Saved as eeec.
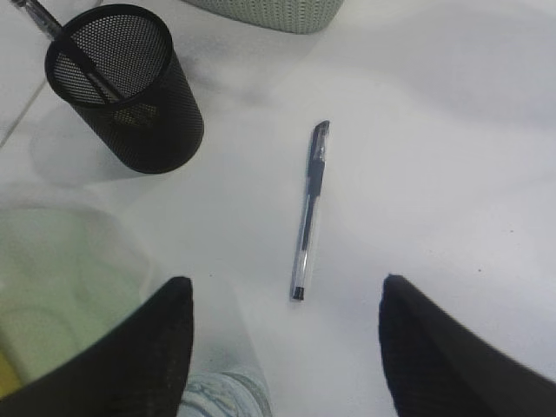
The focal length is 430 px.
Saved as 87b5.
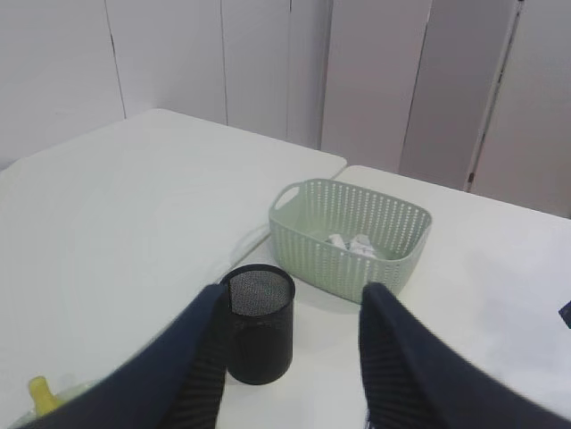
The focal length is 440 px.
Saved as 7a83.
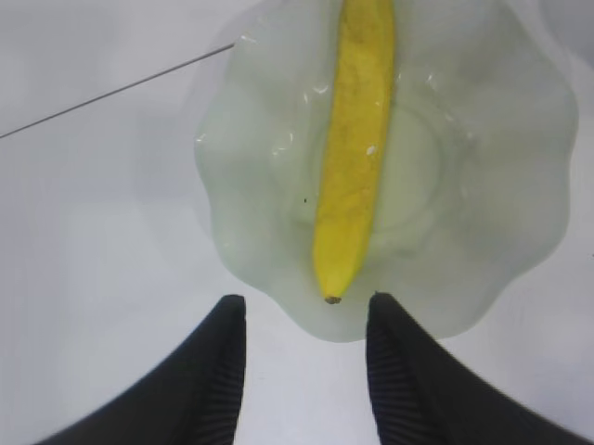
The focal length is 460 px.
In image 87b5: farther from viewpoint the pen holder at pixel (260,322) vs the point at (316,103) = point at (316,103)
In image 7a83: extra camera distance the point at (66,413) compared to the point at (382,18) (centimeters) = 8.6
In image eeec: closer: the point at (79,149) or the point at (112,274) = point at (112,274)
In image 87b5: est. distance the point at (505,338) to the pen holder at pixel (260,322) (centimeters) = 32.2
